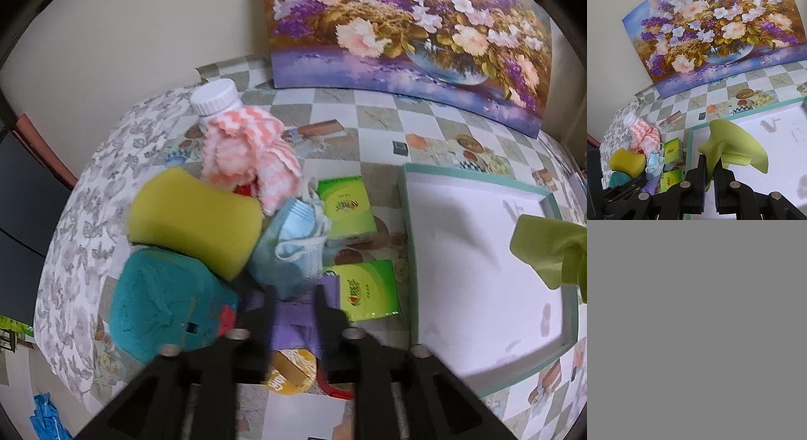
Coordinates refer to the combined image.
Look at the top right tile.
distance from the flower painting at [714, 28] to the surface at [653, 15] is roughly twenty-two centimetres
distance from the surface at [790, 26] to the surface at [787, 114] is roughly twenty-nine centimetres
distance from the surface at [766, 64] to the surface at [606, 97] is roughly ninety-one centimetres
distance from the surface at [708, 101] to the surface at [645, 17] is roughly thirty-nine centimetres
